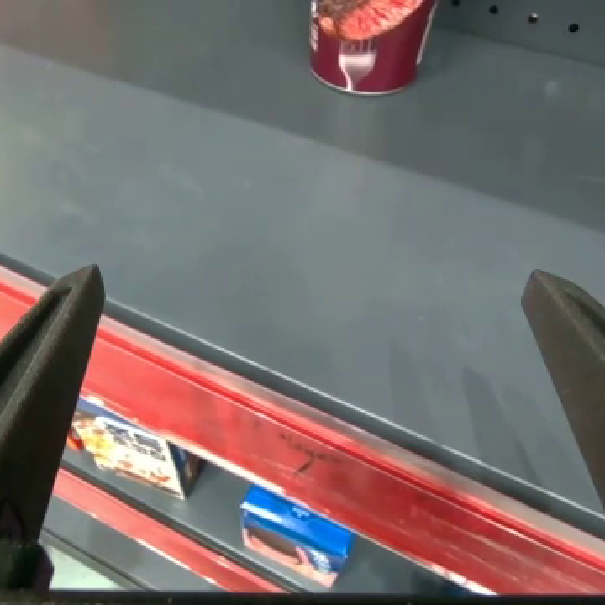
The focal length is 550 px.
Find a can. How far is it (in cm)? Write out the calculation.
Location: (368, 32)
Edges: (311, 47), (424, 47)
Span in the image = 424 − 311 = 113 px
True span ≈ 6.8 cm
Distance = focal length × true span ÷ span in the image = 550 × 6.8 ÷ 113 = 33.1 cm
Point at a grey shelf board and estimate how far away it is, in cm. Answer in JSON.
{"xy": [316, 227], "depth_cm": 27.6}
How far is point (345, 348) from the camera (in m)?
0.237
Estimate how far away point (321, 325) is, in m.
0.243
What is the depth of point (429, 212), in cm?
28.5
